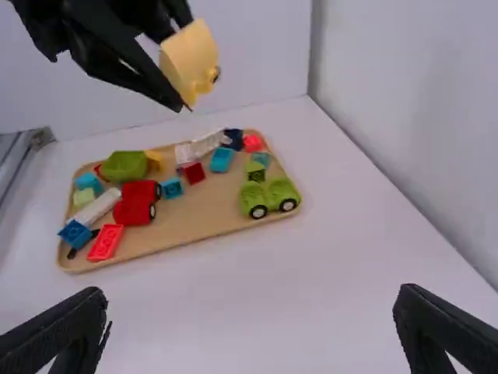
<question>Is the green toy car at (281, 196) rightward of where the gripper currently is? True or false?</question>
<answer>true</answer>
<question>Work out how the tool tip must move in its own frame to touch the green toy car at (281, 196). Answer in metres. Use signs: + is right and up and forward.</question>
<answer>0.047, -0.145, 0.358</answer>
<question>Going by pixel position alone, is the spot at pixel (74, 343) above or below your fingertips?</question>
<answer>below</answer>
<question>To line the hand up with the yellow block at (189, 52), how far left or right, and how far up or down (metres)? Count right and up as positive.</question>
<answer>-0.036, 0.068</answer>
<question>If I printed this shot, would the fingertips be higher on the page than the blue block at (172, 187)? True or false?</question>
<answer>false</answer>
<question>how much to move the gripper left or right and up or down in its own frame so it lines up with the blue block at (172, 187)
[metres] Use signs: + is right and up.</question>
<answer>-0.135, -0.150</answer>
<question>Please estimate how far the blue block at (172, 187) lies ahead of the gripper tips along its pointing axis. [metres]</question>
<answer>0.400</answer>
